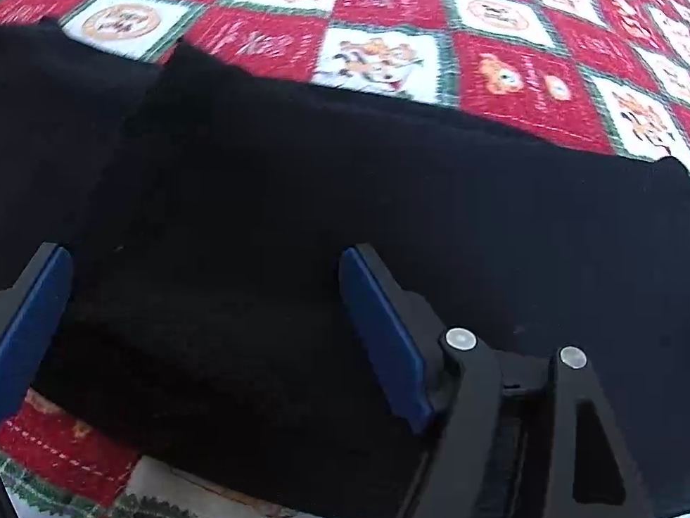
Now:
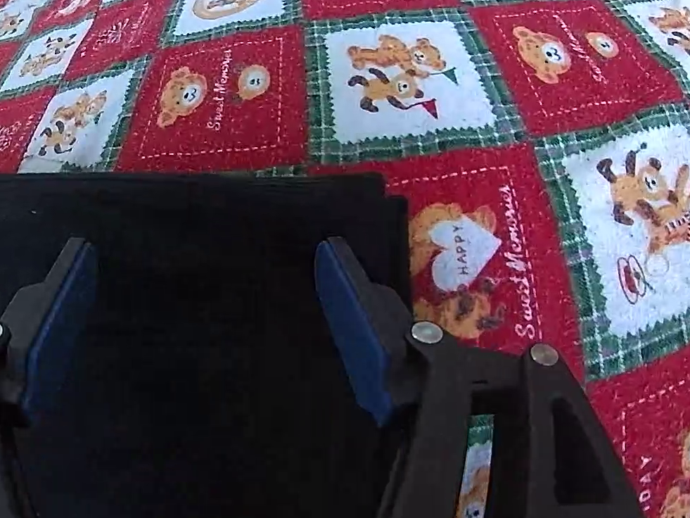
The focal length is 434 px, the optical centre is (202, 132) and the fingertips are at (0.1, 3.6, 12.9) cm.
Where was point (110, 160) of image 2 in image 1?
[451, 105]
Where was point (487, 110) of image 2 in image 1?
out of view
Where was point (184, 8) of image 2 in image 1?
[459, 7]
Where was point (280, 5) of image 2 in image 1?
[549, 40]
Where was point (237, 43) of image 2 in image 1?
[530, 54]
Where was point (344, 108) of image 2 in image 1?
[623, 130]
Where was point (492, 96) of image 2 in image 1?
out of view
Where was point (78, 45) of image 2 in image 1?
out of view
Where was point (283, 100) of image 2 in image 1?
[584, 109]
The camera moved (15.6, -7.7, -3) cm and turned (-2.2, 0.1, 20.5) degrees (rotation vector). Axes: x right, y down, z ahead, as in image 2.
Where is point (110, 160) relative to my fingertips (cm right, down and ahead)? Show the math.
Match in image 1: (451, 105)
Lens distortion: too large to triangulate
Estimated depth ~ 21.6 cm
Right of the camera = (x - centre x) * depth / focal length = (110 - 202) * 21.6 / 434 = -4.6 cm
Down from the camera = (y - centre y) * depth / focal length = (160 - 132) * 21.6 / 434 = 1.4 cm
Offset = (right, down, depth) - fingertips = (-4.6, 1.4, 21.6) - (0.1, 3.6, 12.9) = (-4.7, -2.2, 8.7) cm
Between the fingers? no
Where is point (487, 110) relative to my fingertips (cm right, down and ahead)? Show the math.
Match in image 1: out of view, so can't triangulate
Estimated depth ~ 15.1 cm
Right of the camera ~ 11.8 cm
Down from the camera ~ -0.9 cm
Offset = (right, down, depth) - fingertips = (11.8, -0.9, 15.1) - (0.1, 3.6, 12.9) = (11.7, -4.5, 2.2) cm
Between the fingers? no
